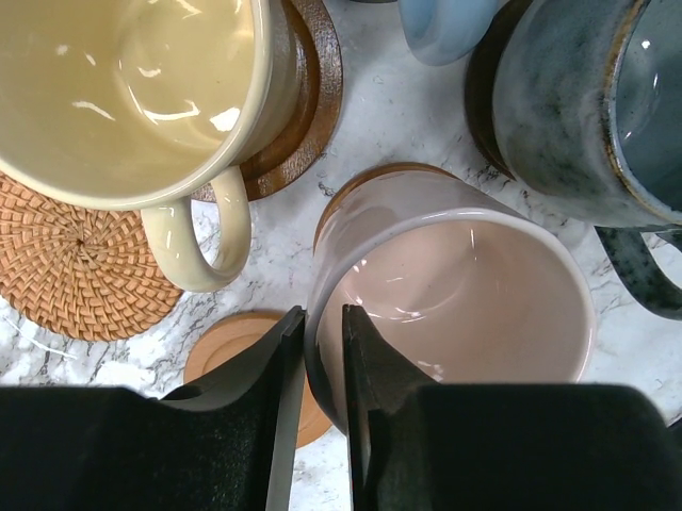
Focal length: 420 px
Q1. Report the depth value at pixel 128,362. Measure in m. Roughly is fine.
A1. roughly 0.23 meters

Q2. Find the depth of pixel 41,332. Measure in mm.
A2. roughly 228 millimeters

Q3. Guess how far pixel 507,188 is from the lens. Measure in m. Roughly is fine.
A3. roughly 0.21 meters

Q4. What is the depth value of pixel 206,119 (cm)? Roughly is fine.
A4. roughly 18 centimeters

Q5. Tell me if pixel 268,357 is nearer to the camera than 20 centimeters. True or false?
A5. true

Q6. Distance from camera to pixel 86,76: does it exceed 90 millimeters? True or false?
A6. true

